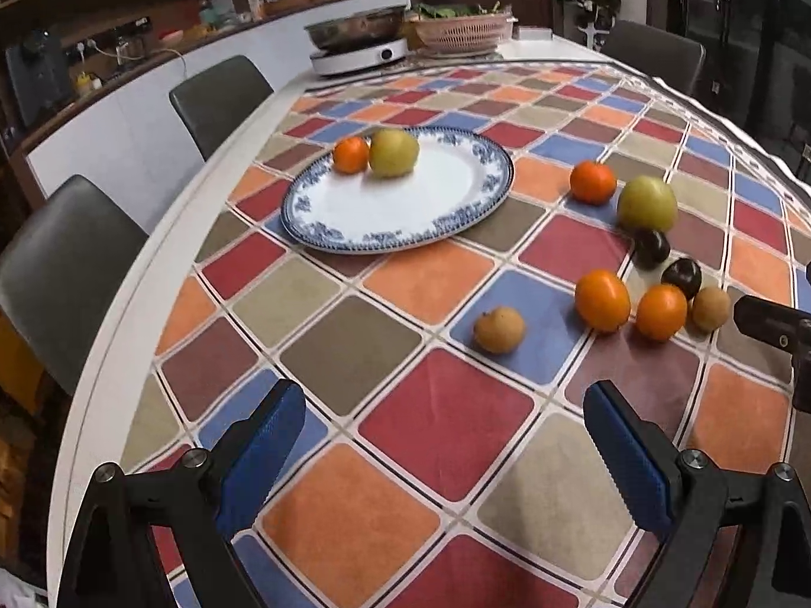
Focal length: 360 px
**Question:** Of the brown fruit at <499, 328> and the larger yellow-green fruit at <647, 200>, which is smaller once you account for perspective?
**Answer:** the brown fruit

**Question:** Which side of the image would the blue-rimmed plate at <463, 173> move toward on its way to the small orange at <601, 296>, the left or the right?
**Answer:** right

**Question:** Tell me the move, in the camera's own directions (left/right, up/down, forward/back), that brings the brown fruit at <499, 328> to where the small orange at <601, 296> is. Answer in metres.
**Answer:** 0.058 m to the right; 0.016 m up; 0.001 m forward

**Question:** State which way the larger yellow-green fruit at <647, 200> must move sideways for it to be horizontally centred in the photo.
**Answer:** left

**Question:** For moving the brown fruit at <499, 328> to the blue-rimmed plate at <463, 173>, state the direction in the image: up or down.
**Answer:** up

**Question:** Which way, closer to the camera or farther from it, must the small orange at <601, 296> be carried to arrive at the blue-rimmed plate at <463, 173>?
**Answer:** farther

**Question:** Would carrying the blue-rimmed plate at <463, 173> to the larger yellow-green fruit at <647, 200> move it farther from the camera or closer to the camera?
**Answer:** closer

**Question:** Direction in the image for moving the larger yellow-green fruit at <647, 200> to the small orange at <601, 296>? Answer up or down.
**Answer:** down

